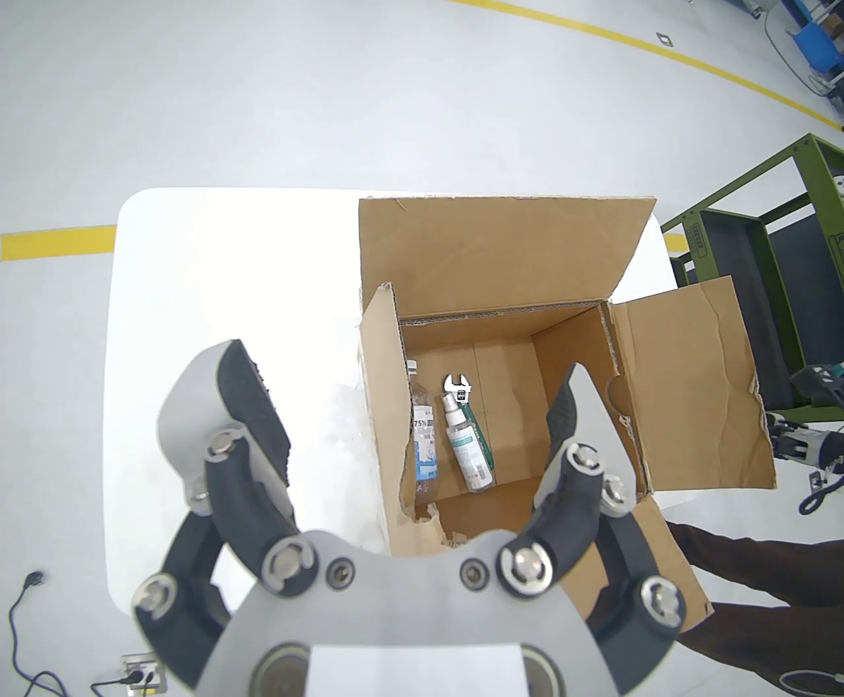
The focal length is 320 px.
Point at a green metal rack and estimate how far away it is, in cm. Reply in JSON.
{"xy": [728, 243], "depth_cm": 90.5}
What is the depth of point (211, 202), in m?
0.469
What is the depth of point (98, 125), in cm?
104.9
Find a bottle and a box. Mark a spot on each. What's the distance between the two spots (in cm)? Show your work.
Bottle: pixel (461, 431), depth ≈ 44.6 cm
Box: pixel (496, 291), depth ≈ 33.1 cm
Offset in the image plane ≈ 17.8 cm
Depth offset = 44.6 − 33.1 = 11.5 cm
Straight-line distance = √(offset in the image plane² + depth offset²) = √(17.8² + 11.5²) = 21.2 cm
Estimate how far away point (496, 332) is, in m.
0.449
